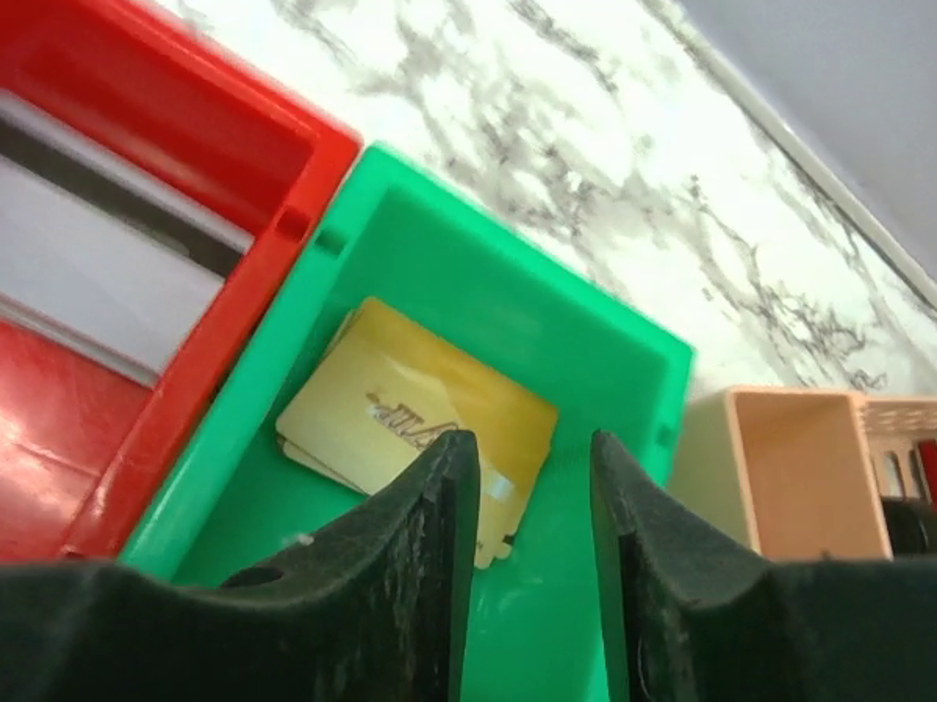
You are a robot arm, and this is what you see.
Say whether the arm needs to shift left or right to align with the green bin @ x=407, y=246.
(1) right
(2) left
2
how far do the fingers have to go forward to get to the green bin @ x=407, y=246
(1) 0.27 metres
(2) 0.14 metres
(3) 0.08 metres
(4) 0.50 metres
3
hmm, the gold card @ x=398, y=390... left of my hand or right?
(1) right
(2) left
2
